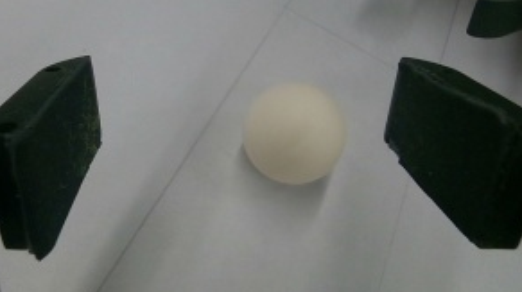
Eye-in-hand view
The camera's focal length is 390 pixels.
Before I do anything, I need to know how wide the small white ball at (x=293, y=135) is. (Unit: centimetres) The small white ball at (x=293, y=135): about 3.8 cm.
